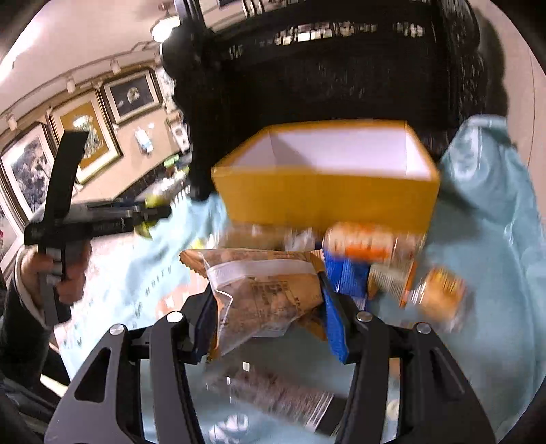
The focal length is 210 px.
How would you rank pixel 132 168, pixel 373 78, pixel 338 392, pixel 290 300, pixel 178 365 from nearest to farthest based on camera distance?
1. pixel 178 365
2. pixel 290 300
3. pixel 338 392
4. pixel 373 78
5. pixel 132 168

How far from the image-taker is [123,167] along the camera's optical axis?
8.524ft

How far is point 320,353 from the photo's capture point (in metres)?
0.186

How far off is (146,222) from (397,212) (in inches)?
11.53

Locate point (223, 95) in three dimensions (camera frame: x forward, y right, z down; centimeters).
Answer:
(49.5, -13.4, -35.7)

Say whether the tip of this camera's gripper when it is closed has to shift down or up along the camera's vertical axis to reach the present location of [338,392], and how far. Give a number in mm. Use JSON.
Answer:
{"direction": "down", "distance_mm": 127}

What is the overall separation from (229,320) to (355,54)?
511mm

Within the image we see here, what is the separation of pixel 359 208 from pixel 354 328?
20.2cm

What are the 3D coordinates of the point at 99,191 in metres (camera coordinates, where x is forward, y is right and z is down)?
(2.282, -2.521, -0.475)

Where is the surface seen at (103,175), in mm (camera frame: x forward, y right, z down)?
(2291, -2468, -712)

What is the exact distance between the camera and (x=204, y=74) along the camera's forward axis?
44.2 centimetres

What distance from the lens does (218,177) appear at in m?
0.315

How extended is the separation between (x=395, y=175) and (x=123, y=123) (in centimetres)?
363.1

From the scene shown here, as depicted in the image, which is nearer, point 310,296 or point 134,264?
point 310,296

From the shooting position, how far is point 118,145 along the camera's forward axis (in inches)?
95.25

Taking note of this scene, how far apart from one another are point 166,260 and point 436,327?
0.441 metres

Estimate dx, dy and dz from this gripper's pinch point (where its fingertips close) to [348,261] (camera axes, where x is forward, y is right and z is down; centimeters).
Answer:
(9.7, 8.8, 0.6)

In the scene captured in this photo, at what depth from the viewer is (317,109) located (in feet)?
1.448

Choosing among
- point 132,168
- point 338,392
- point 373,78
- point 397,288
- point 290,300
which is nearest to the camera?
point 290,300

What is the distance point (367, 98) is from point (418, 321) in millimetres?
444

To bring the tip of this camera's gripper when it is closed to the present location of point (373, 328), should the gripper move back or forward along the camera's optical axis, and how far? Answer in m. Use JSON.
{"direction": "back", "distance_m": 0.064}

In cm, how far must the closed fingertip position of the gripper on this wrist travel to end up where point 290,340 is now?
12.3

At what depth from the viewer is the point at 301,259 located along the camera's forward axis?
11.6cm

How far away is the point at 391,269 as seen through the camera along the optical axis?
0.703ft

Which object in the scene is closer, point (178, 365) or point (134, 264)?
point (178, 365)

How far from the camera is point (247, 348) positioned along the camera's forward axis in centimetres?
20.8

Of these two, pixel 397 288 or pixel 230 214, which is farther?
pixel 230 214
